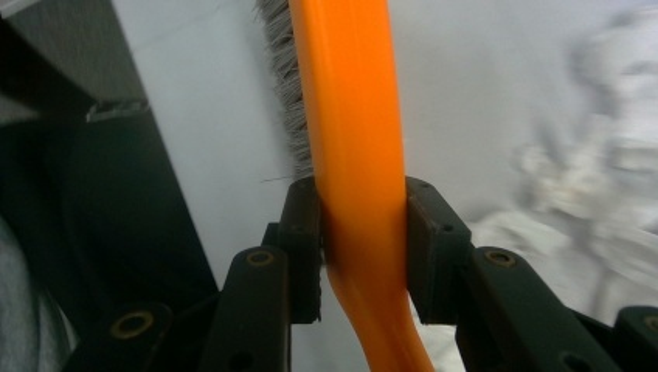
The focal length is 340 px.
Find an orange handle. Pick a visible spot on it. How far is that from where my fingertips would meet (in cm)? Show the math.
Where the fingertips would meet: pixel (355, 205), depth ≈ 11.2 cm
Orange handle: pixel (342, 27), depth ≈ 8.0 cm
Ahead = object depth - fingertip depth = 8.0 - 11.2 = -3.2 cm
Right of the fingertips ≈ -0.6 cm
Down from the fingertips ≈ -4.4 cm
Total distance = √(ahead² + right² + down²) = √((-3.2)² + (-0.6)² + (-4.4)²) = 5.5 cm
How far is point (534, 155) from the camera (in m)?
0.17
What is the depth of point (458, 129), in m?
0.17
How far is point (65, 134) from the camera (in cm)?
20.2
